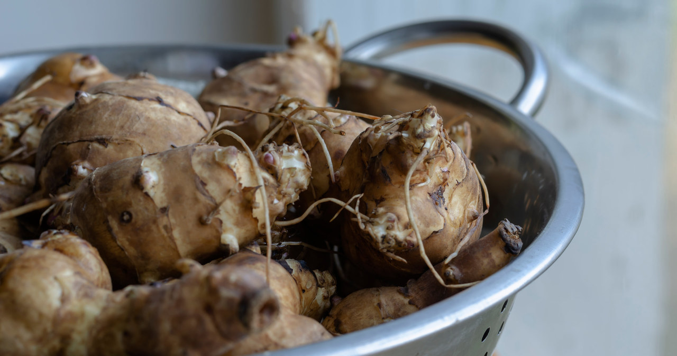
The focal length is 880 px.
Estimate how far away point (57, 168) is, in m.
0.30
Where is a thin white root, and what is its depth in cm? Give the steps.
Position in the image: (263, 196)
Edge pixels: (234, 132), (270, 281)
Apparent size = √((270 − 234)² + (281 − 132)²) = 153 px
Physical size ≈ 4.5 cm
Distance = focal length × physical size / apparent size = 880 × 4.5 / 153 = 25.9 cm
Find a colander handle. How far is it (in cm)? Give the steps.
Position in the image: (466, 34)
Edge pixels: (350, 46), (547, 69)
Apparent size = √((547 − 350)² + (69 − 46)²) = 198 px
Physical size ≈ 10.0 cm
Distance = focal length × physical size / apparent size = 880 × 10.0 / 198 = 44.4 cm
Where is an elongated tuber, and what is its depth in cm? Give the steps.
Position in the image: (427, 283)
Edge pixels: (328, 329), (520, 240)
Apparent size = √((520 − 328)² + (329 − 240)²) = 212 px
Physical size ≈ 6.5 cm
Distance = focal length × physical size / apparent size = 880 × 6.5 / 212 = 27.0 cm
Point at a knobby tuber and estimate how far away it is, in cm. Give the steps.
Position in the image: (182, 205)
Edge pixels: (79, 231), (308, 172)
Apparent size = √((308 − 79)² + (231 − 172)²) = 236 px
Physical size ≈ 7.1 cm
Distance = focal length × physical size / apparent size = 880 × 7.1 / 236 = 26.5 cm
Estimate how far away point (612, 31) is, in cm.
61.8
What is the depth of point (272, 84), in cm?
38.2
